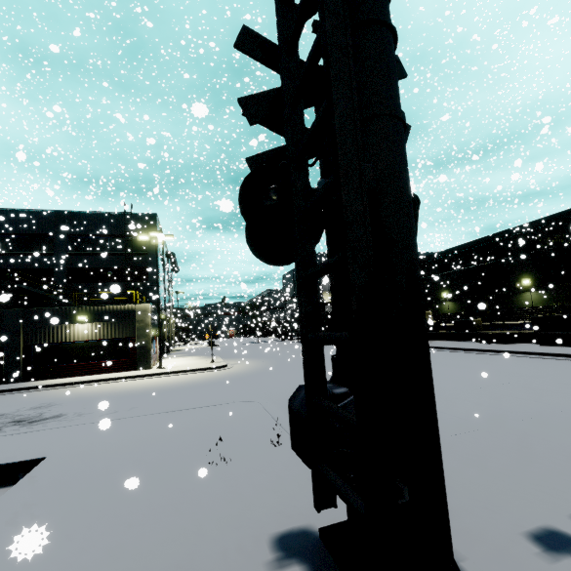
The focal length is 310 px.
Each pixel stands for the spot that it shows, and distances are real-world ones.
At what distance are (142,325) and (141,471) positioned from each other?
19.7 metres

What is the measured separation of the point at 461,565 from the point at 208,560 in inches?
103

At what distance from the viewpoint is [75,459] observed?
638 centimetres

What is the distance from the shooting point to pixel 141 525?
3.90m

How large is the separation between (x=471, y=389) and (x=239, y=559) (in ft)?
33.4

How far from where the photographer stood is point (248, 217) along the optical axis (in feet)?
8.72

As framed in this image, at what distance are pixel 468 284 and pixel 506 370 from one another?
16794mm

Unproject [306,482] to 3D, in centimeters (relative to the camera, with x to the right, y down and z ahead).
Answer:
(33, 300, 465)

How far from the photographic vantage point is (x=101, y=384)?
19.0 metres

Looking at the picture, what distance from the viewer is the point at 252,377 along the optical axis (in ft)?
56.2

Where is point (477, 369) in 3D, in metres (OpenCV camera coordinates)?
(8.96, 3.93, 14.29)

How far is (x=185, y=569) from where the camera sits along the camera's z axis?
3.09 meters

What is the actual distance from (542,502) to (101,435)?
29.5ft

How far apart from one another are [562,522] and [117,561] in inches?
206

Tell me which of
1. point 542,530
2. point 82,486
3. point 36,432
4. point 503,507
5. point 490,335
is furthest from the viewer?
point 490,335

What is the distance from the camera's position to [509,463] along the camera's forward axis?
5.29 meters

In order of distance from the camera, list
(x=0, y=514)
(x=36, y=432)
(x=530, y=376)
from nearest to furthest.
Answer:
(x=0, y=514) → (x=36, y=432) → (x=530, y=376)

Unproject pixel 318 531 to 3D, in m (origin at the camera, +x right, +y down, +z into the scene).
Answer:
(0.38, 2.77, 3.42)

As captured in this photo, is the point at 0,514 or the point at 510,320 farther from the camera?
the point at 510,320

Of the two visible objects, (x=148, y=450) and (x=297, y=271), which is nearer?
(x=297, y=271)

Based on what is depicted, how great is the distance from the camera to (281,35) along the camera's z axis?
2.66m

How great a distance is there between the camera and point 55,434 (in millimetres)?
8242

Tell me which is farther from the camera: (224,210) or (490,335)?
(490,335)
